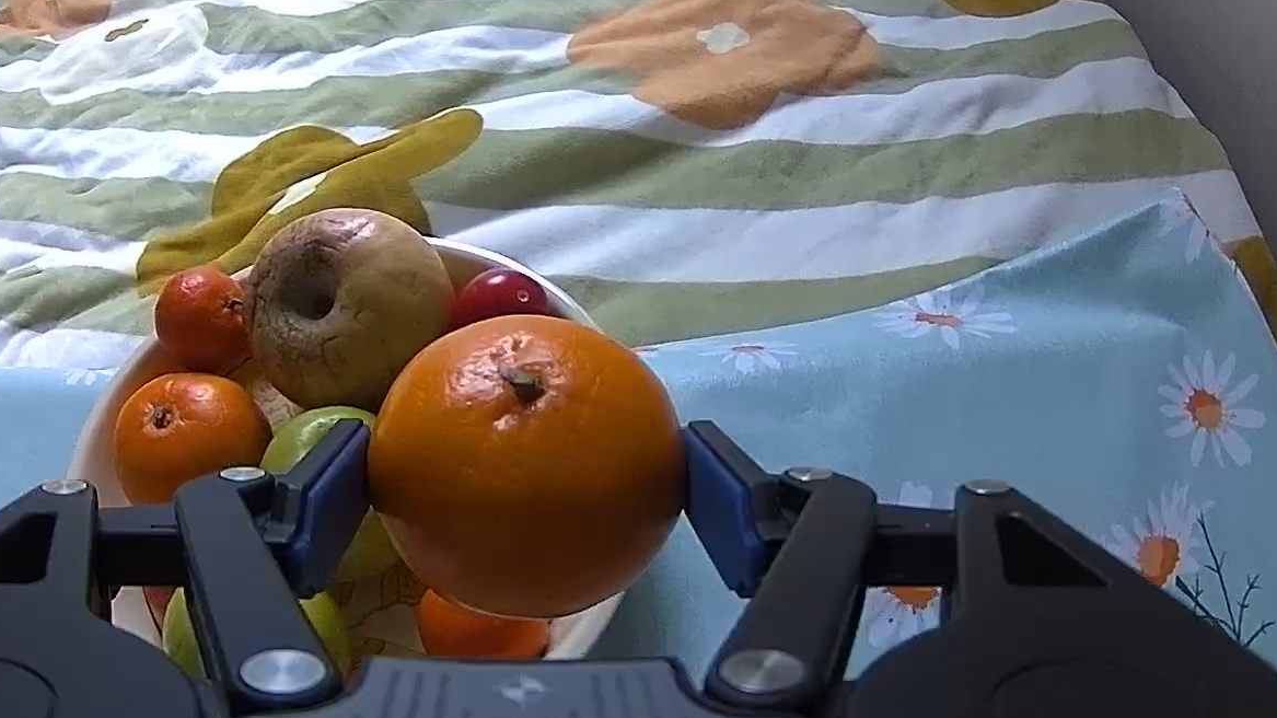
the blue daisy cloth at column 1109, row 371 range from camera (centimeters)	25.4
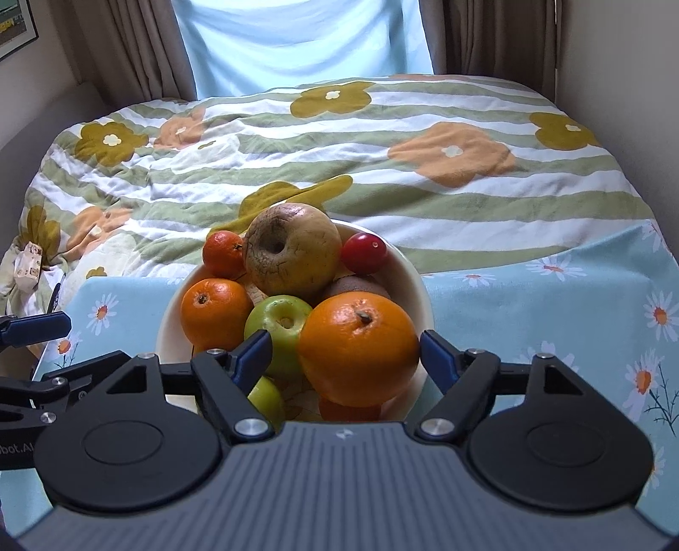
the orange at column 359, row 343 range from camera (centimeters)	11.7
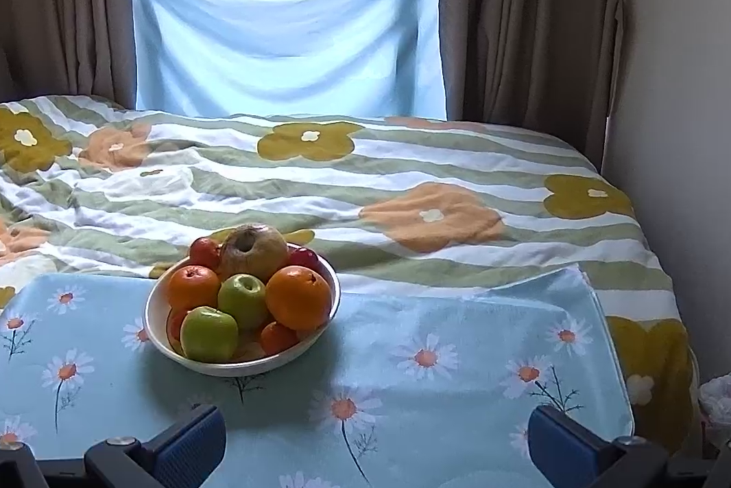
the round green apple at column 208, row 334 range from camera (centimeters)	42.8
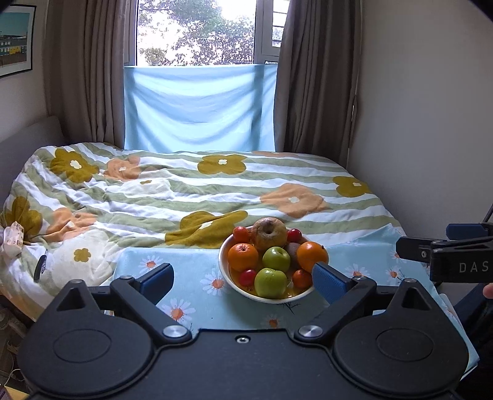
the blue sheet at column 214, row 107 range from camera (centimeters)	148.9
